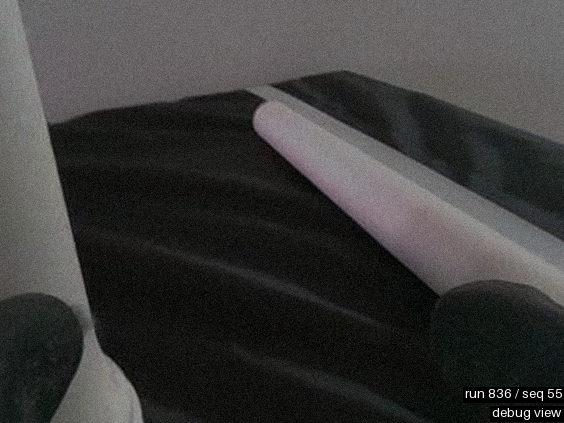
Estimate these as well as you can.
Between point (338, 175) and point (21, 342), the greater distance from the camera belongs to point (338, 175).
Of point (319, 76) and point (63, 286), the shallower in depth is point (63, 286).
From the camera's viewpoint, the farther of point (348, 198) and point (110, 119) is point (110, 119).
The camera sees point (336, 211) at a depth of thirty-six centimetres.
